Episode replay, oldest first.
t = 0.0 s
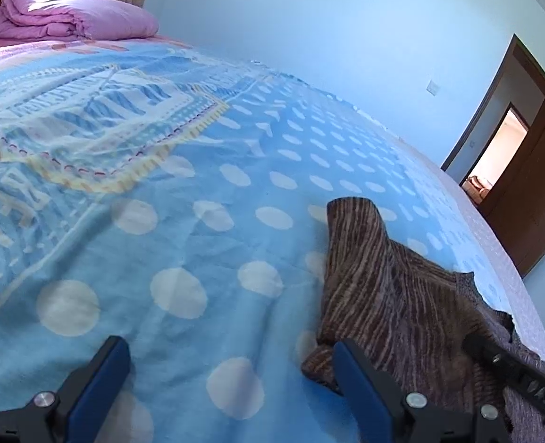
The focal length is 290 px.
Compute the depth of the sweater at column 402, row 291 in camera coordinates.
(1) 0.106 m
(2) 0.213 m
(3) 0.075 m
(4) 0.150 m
(2)

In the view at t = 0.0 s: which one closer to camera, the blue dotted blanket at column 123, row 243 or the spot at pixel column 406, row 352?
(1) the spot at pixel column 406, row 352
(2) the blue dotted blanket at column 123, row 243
(2)

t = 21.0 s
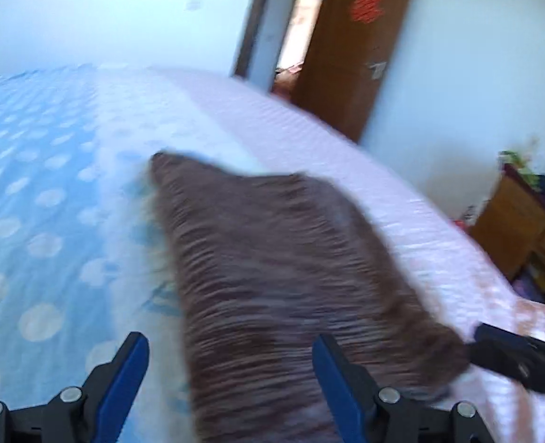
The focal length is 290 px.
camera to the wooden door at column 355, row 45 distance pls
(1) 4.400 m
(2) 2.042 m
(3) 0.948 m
(2)

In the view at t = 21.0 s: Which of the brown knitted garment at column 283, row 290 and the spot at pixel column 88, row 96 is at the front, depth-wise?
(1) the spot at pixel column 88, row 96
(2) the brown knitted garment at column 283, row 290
(2)

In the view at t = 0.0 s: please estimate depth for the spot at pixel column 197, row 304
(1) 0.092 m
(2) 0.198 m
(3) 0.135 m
(3)

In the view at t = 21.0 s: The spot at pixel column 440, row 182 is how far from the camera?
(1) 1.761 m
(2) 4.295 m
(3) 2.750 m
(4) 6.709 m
(1)

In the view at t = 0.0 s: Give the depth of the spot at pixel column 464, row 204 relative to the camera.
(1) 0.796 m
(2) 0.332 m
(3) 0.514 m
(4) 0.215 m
(1)

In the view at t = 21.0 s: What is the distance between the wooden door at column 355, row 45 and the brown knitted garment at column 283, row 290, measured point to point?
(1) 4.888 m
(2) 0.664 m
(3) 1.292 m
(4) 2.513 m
(4)

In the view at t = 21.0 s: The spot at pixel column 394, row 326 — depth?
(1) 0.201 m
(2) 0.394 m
(1)

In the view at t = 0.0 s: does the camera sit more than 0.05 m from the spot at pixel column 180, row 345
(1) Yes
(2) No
(1)

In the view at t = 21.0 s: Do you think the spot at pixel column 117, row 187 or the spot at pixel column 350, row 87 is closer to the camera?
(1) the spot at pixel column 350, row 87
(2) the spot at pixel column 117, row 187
(2)

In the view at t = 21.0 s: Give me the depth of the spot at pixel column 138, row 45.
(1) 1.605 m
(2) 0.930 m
(1)

